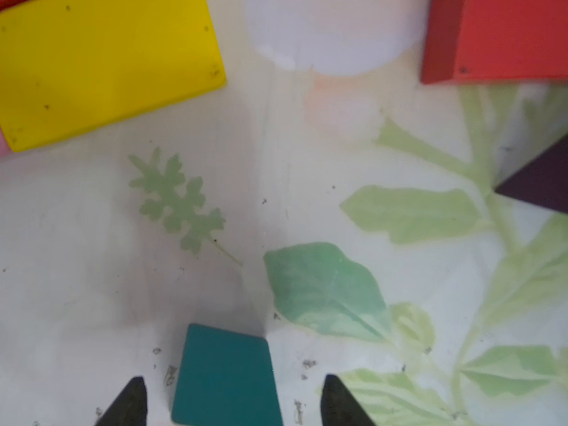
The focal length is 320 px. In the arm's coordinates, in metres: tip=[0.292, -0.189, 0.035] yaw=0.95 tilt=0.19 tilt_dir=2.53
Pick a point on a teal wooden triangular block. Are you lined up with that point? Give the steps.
Teal wooden triangular block: at (226, 399)
Spot straight below the gripper: (237, 396)
Offset right in the image: about -0.004 m
Offset up in the image: about 0.003 m
Image right, in the arm's axes = (cos(yaw), sin(yaw)) = (cos(0.95), sin(0.95)) = (0.582, 0.813)
Image up, in the arm's axes = (-sin(yaw), cos(yaw)) = (-0.813, 0.582)
Move = offset right * image right + offset up * image up = -0.004 * (0.582, 0.813) + 0.003 * (-0.813, 0.582) = (-0.005, -0.002) m
Goal = tip + move = (0.292, -0.189) + (-0.005, -0.002) = (0.287, -0.191) m
Distance to move = sqrt((-0.005)^2 + (-0.002)^2) = 0.005 m
Lined up (within 0.02 m)? 0.005 < 0.02, so yes
